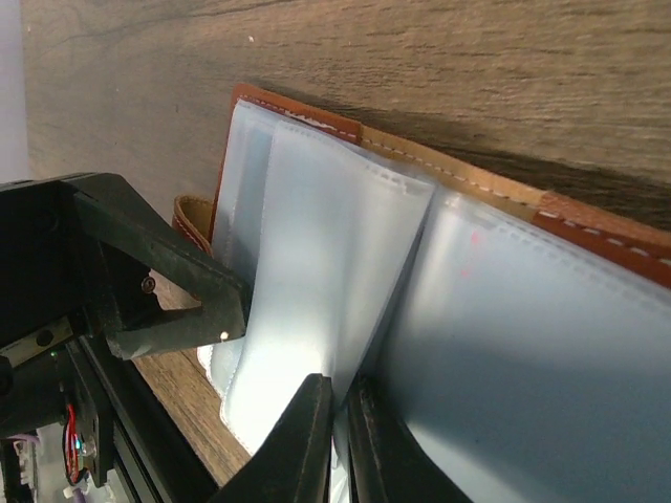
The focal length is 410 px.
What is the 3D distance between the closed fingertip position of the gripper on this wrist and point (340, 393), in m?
0.010

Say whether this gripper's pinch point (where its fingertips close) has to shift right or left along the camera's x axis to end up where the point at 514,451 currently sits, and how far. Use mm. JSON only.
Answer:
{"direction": "right", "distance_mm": 27}

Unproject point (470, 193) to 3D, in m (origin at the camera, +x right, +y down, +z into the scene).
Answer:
(0.023, -0.010, 0.069)

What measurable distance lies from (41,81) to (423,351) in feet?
1.528

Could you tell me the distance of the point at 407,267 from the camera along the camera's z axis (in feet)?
0.245

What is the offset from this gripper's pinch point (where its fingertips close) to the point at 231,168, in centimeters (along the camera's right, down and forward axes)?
(-3.0, -5.7, 1.7)

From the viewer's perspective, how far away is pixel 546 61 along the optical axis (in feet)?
0.212

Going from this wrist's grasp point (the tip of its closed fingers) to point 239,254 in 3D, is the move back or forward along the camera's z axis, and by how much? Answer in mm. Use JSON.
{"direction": "forward", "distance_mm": 21}

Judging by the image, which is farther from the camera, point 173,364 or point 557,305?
point 173,364

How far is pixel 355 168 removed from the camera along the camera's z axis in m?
0.080

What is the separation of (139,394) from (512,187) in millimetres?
269

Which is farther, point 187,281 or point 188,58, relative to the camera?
point 188,58

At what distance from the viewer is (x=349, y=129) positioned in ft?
0.300

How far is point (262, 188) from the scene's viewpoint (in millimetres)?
104

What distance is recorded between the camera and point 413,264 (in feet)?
0.243

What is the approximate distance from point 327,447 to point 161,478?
0.636 feet

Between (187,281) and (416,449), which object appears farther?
(187,281)

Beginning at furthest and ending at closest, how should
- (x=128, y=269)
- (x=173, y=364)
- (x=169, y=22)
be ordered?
(x=173, y=364), (x=169, y=22), (x=128, y=269)

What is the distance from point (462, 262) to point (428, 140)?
0.092 feet

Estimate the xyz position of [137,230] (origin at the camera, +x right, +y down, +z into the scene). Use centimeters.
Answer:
(-5.8, -0.6, 12.0)

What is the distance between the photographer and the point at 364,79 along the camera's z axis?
0.093 metres

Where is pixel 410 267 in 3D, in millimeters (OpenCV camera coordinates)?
(14, 3, 74)

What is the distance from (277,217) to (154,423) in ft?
0.667

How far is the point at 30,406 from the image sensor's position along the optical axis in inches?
12.12

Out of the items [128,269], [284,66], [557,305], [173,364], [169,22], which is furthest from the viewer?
[173,364]

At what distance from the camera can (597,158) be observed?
0.200ft
